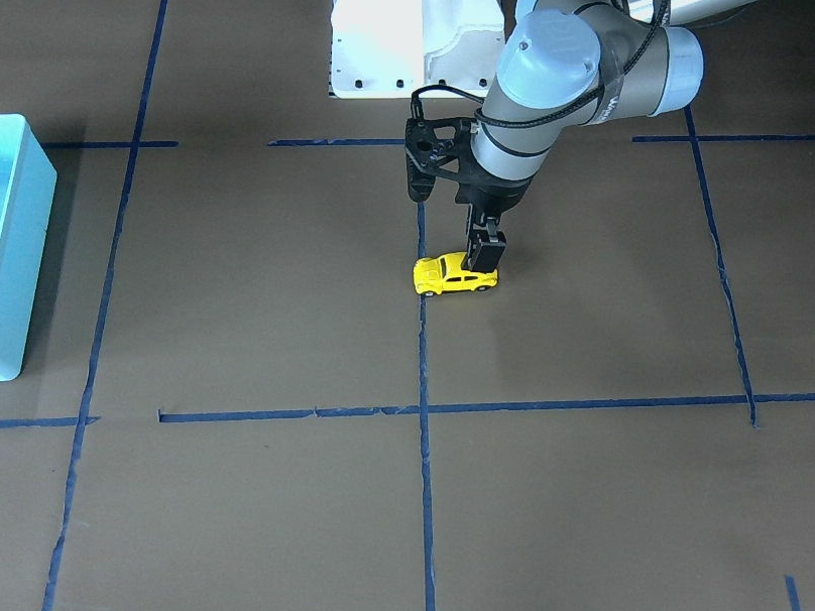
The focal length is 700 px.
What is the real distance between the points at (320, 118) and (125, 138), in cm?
26.9
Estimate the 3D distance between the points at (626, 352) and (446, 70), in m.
0.496
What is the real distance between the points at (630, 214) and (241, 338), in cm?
54.3
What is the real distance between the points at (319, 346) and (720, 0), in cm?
59.9
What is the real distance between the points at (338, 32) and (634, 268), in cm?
57.5
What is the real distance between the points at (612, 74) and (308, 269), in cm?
47.5
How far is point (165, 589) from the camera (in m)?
0.744
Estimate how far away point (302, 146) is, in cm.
98.2
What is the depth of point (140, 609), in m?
0.730
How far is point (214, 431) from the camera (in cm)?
81.4
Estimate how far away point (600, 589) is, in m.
0.757
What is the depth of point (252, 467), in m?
0.801
